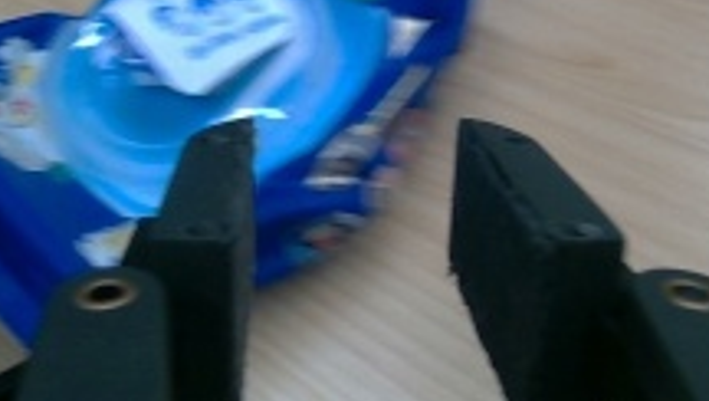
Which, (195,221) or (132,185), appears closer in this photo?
(195,221)

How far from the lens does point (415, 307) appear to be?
204 millimetres

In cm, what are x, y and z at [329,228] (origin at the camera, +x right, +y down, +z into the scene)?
(-0.7, 0.7, 19.1)

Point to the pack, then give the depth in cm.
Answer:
(211,70), 20.3 cm

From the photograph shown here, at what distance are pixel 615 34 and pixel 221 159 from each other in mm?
229

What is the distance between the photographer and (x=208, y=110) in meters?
0.206

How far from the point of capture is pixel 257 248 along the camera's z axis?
187 millimetres

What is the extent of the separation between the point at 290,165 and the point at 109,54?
0.069 meters

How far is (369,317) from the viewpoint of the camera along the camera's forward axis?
0.661 feet

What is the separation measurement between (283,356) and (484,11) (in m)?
0.164

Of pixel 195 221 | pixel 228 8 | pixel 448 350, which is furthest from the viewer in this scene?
pixel 228 8

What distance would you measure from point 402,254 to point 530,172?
12.9cm

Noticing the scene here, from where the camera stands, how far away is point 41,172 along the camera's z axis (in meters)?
0.187

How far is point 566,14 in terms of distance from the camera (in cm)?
28.3

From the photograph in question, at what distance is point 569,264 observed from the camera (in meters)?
0.075

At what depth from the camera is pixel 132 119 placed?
20.3cm

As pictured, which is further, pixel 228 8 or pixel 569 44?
pixel 569 44

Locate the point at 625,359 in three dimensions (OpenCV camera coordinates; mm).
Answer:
(26, 15, 74)
